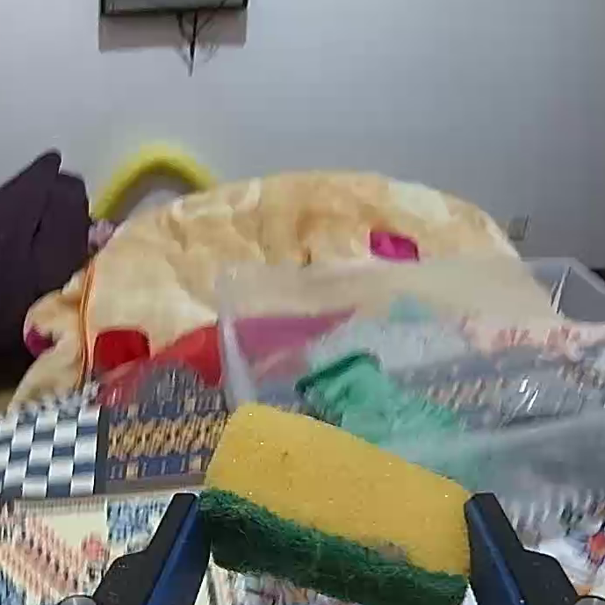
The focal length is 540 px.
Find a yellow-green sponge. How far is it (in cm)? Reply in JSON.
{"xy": [309, 505], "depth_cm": 11.0}
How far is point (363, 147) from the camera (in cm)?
158.9
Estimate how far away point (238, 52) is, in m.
1.319
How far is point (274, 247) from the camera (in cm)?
80.2
